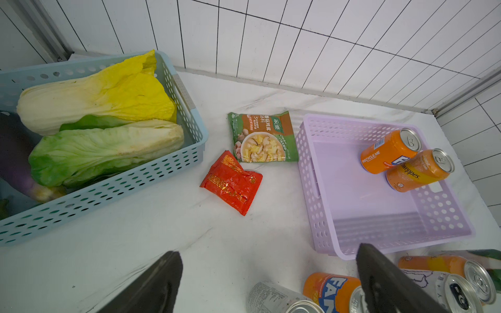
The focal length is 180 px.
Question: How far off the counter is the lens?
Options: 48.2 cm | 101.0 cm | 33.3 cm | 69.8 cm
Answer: 33.3 cm

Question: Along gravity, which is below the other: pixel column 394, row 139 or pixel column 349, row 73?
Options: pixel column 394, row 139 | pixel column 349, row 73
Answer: pixel column 349, row 73

